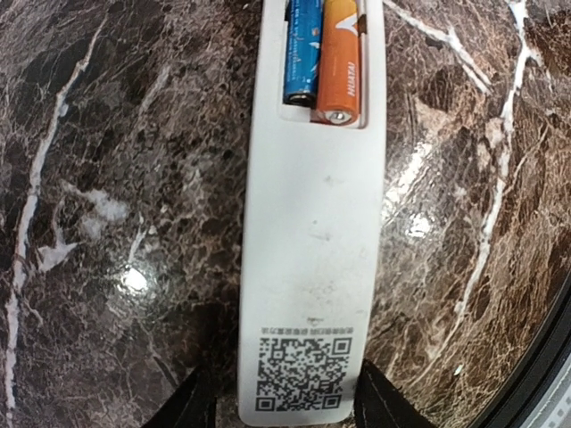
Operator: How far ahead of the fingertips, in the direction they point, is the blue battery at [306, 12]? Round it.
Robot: 3 cm
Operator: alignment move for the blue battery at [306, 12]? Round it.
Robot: 1 cm to the right; 11 cm up
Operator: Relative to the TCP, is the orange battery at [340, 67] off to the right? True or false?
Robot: true
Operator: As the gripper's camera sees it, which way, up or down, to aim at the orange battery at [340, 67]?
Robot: up
